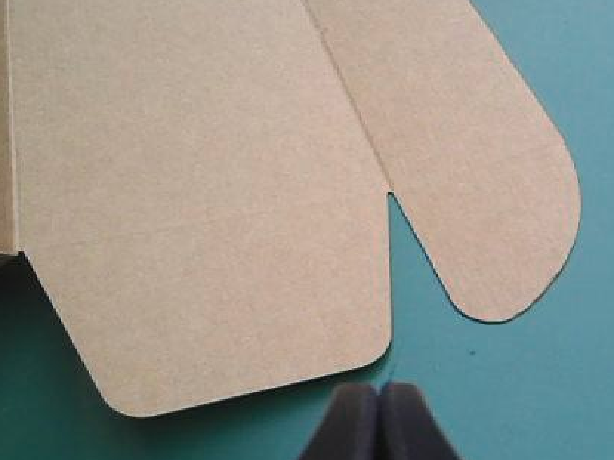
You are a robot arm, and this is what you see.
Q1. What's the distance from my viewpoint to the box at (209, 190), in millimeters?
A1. 387 mm.

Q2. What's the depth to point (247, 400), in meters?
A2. 0.323 m.

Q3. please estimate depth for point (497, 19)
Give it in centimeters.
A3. 46.8 cm.

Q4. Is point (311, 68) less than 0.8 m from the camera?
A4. Yep.

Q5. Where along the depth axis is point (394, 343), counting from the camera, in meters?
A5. 0.332 m.

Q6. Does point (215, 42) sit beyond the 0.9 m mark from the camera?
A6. Nope.

